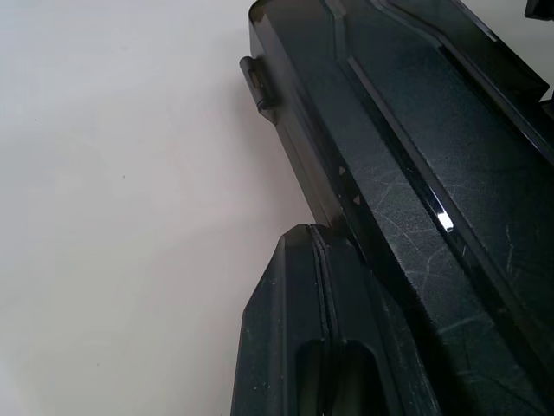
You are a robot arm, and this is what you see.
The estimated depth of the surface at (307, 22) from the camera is 10.9 centimetres.
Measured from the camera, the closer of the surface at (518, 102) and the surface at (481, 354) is the surface at (481, 354).
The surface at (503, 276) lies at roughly 6.9 centimetres from the camera.
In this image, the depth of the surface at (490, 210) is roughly 7.7 centimetres.
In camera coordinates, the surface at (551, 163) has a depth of 8.3 centimetres.
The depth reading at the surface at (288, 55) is 10.2 centimetres.
